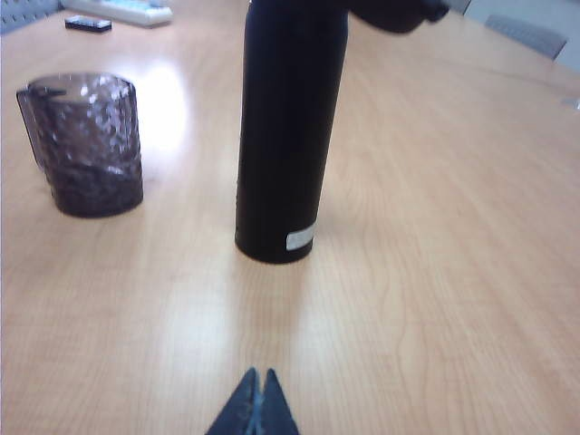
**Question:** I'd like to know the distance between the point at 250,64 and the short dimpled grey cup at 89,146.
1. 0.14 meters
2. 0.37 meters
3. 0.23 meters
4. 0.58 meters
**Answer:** 1

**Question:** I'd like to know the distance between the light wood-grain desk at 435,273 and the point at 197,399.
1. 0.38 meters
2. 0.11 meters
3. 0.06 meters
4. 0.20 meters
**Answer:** 4

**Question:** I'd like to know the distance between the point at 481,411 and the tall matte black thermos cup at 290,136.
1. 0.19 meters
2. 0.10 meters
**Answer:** 1

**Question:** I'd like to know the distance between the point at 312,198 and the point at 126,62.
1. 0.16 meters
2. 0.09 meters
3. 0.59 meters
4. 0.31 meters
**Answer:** 3

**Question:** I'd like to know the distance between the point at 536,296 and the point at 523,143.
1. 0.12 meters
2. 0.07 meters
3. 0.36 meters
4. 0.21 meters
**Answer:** 3

